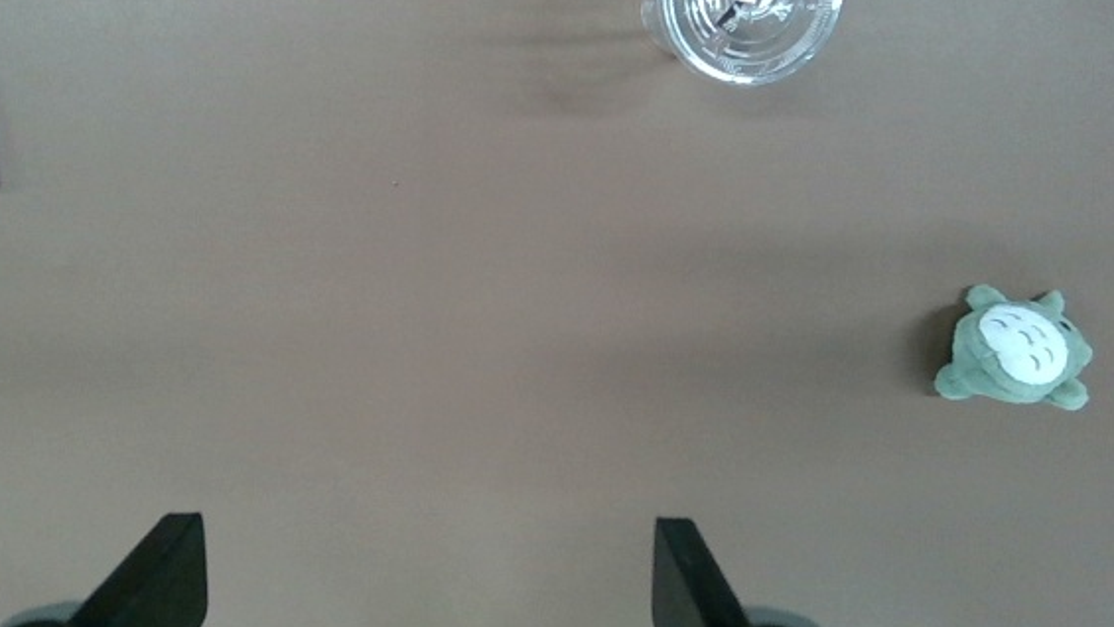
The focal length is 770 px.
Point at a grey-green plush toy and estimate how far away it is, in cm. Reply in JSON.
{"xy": [1020, 353], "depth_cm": 54.6}
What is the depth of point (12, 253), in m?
0.579
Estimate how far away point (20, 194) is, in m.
0.568
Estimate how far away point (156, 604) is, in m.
0.128
